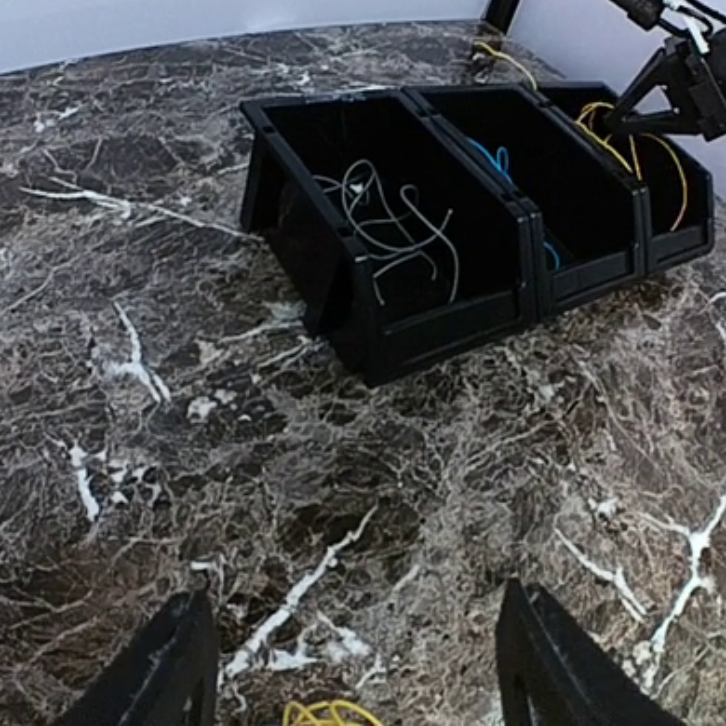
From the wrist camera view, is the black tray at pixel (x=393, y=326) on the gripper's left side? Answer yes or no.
No
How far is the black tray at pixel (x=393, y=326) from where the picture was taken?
Approximately 31.7 cm
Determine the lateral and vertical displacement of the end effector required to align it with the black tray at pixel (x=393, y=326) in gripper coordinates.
Right by 2.1 cm; down by 6.2 cm
